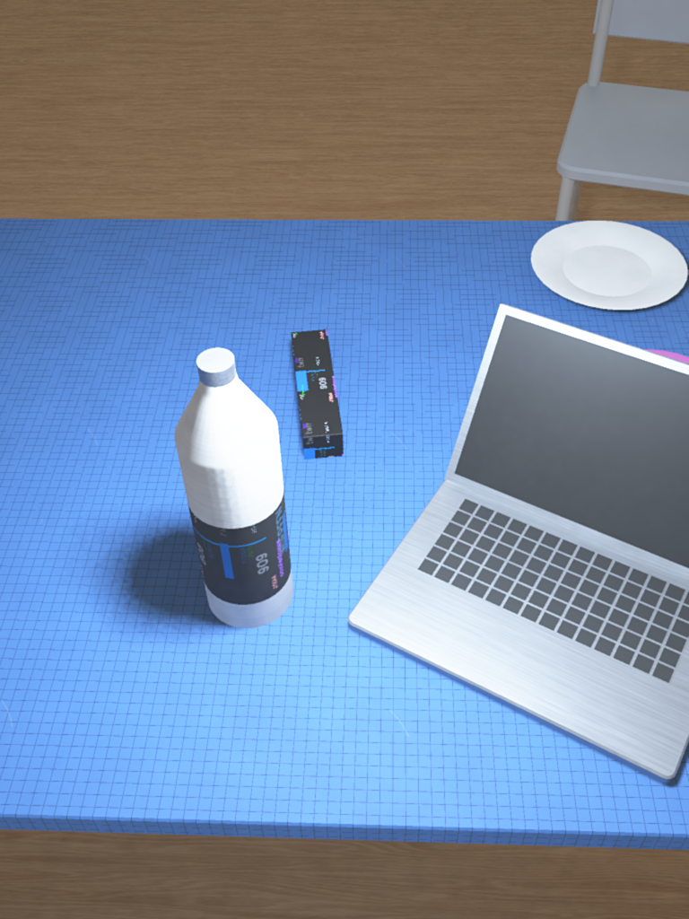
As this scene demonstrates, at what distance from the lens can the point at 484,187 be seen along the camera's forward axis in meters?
2.829

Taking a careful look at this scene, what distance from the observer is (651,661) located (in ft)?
2.987

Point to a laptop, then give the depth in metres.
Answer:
(558,545), 1.011 metres

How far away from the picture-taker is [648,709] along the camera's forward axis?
87.7cm

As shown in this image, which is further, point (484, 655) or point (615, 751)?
point (484, 655)

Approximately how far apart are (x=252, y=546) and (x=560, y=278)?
0.688 meters

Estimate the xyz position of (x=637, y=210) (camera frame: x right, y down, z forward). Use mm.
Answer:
(827, -703, 2726)

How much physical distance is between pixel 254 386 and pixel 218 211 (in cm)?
169.3

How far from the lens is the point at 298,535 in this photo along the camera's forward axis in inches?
41.03

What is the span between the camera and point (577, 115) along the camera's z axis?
7.092 ft

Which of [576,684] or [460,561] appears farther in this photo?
[460,561]

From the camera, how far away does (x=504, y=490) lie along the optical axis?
1050mm

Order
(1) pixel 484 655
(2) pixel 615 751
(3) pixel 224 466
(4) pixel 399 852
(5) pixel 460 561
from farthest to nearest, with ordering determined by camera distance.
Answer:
(4) pixel 399 852, (5) pixel 460 561, (1) pixel 484 655, (2) pixel 615 751, (3) pixel 224 466

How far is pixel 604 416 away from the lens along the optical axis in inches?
39.00

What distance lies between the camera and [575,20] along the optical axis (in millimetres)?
3639

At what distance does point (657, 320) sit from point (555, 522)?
15.98 inches

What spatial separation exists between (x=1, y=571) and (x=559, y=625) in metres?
0.577

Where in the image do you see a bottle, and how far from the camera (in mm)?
(235, 495), 819 mm

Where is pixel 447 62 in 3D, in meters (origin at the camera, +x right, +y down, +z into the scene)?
(0.363, -1.402, 3.410)
